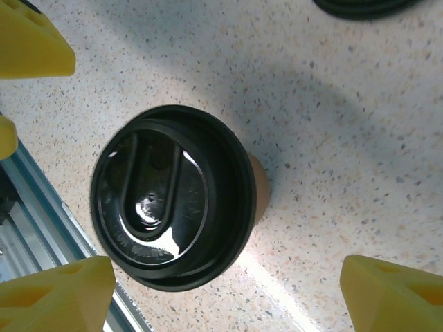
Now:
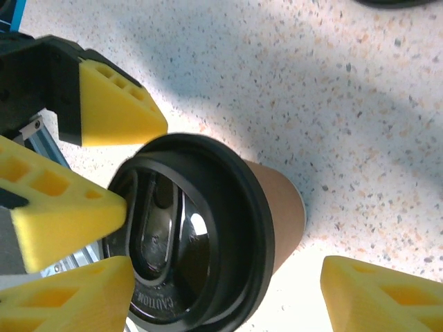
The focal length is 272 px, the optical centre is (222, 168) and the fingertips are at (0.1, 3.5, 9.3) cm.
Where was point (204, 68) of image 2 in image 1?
[181, 53]
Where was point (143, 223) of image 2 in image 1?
[139, 184]
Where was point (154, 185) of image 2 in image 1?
[151, 150]
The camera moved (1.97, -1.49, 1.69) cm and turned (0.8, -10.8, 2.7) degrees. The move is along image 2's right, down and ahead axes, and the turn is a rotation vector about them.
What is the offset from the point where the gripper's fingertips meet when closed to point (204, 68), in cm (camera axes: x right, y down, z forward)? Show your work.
In image 1: (181, 53)
Lens distortion: small
Corrected for the turn = (181, 53) rotated by (-0.8, 10.8, -2.7) degrees = (227, 60)
Disparity in x = 227 − 204 = 23 px
Pixels from centre = 227 − 222 = 5 px
Depth = (focal length × move right − pixels from centre × move ahead) ÷ disparity = (272 × 1.97 − 5 × 1.69) ÷ 23 = (535.84 − 8.45) ÷ 23 = 527.39 ÷ 23 = 22.9 cm
Right of the camera = (x − centre x) × depth ÷ focal length = (204 − 222) × 22.9 ÷ 272 = -1.5 cm
Down from the camera = (y − centre y) × depth ÷ focal length = (68 − 168) × 22.9 ÷ 272 = -8.4 cm
Offset = (right, down, depth) − fingertips = (-1.5, -8.4, 22.9) − (0.1, 3.5, 9.3) = (-1.6, -11.9, 13.6) cm
Is that point where the fingertips would close? no
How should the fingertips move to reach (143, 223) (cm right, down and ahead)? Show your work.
In image 1: (139, 184)
Lens distortion: small
Corrected for the turn = (139, 184) rotated by (-0.8, 10.8, -2.7) degrees = (193, 190)
Disparity in x = 193 − 143 = 50 px
Pixels from centre = 193 − 222 = -29 px
Depth = (focal length × move right − pixels from centre × move ahead) ÷ disparity = (272 × 1.97 − (-29) × 1.69) ÷ 50 = (535.84 − (-49.01)) ÷ 50 = 584.85 ÷ 50 = 11.7 cm
Right of the camera = (x − centre x) × depth ÷ focal length = (143 − 222) × 11.7 ÷ 272 = -3.4 cm
Down from the camera = (y − centre y) × depth ÷ focal length = (223 − 168) × 11.7 ÷ 272 = 2.4 cm
Offset = (right, down, depth) − fingertips = (-3.4, 2.4, 11.7) − (0.1, 3.5, 9.3) = (-3.5, -1.1, 2.4) cm
Is that point where the fingertips would close? no
